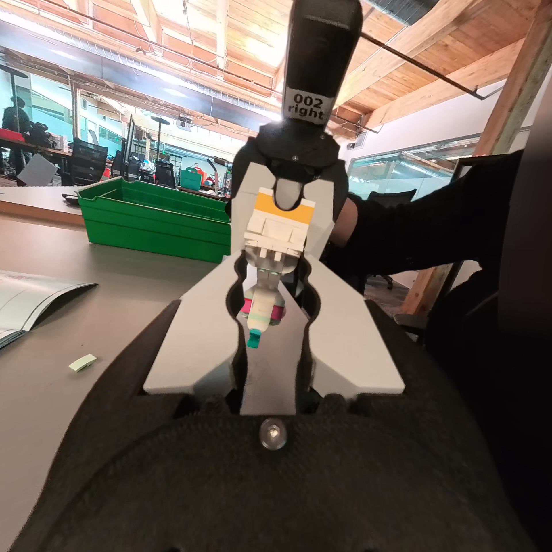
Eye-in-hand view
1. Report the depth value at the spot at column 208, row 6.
3.676 m
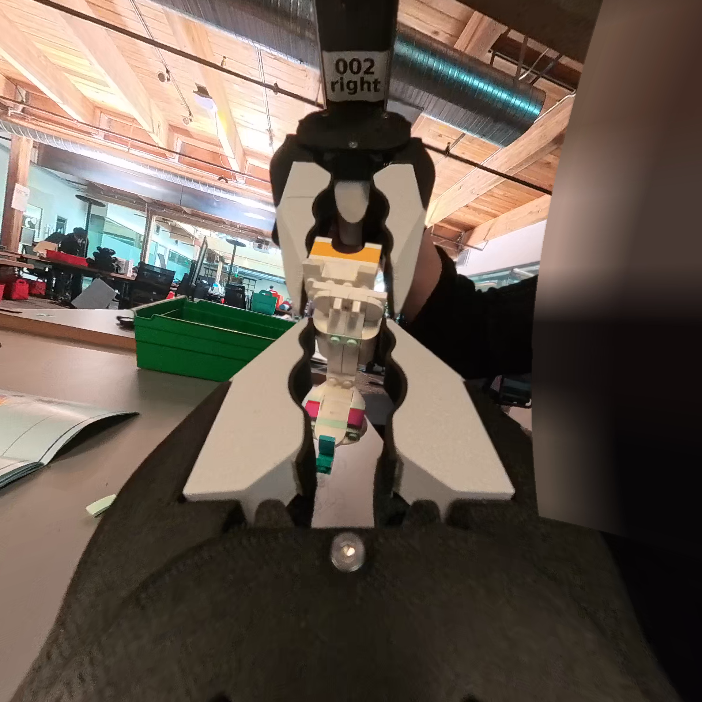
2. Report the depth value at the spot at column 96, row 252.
3.707 m
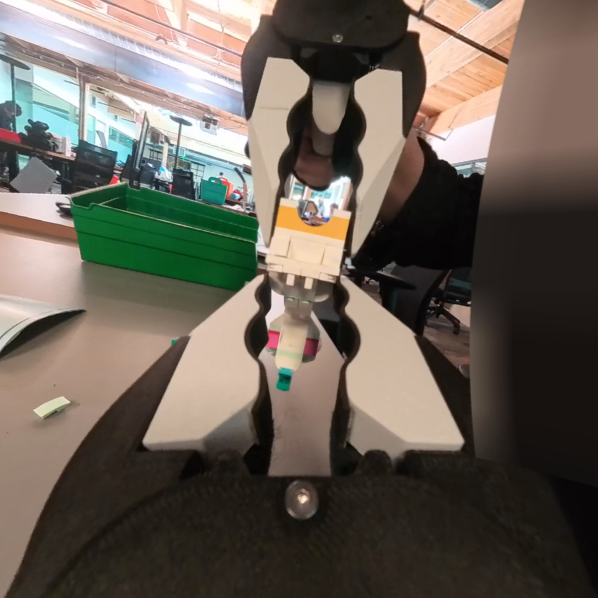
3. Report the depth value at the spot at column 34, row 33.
4.664 m
